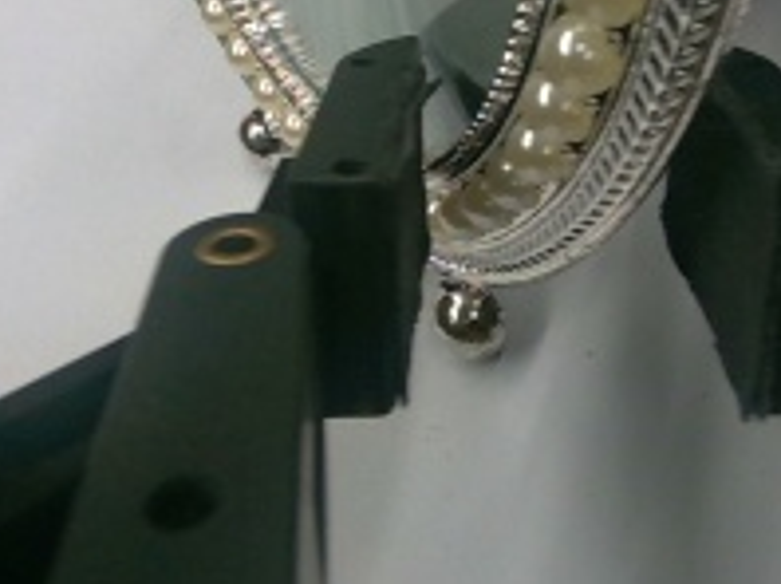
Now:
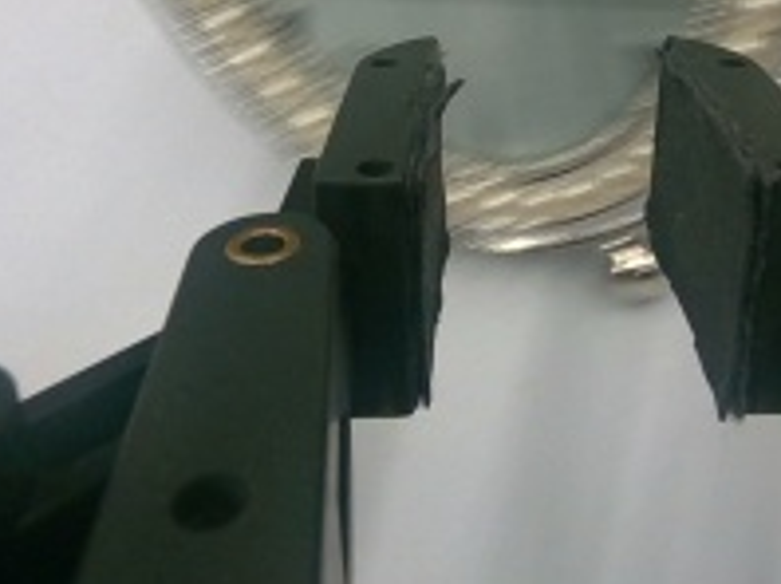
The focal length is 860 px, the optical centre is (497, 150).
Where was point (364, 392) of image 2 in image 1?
on the gripper
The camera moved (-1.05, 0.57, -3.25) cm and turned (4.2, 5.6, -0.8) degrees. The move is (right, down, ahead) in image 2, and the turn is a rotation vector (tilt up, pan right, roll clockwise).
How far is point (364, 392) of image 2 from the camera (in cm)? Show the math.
In image 1: it moves with the camera, so can't triangulate
Depth by eye ≈ 8.6 cm
